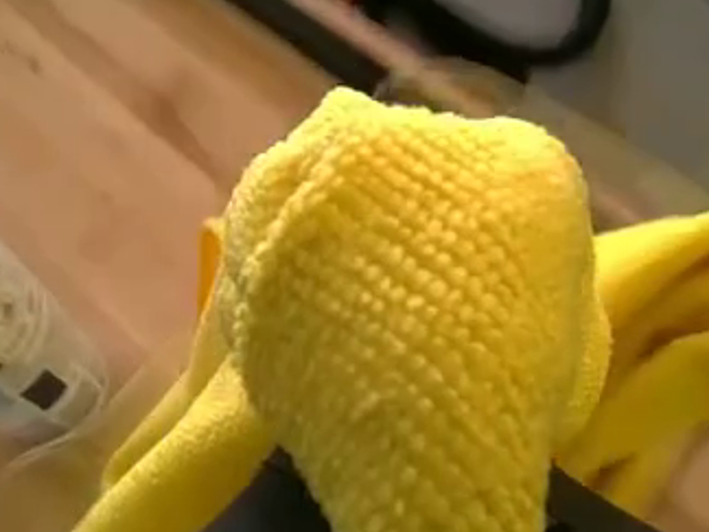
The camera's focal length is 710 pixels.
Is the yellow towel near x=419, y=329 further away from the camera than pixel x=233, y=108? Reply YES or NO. NO
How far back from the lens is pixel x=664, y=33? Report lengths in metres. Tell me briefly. The distance between the lens and pixel x=664, y=33 is 1.659 m.
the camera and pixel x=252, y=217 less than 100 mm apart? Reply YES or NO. YES
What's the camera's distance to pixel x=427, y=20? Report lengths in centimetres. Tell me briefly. The range from the camera to pixel x=427, y=20 is 148.3 cm.
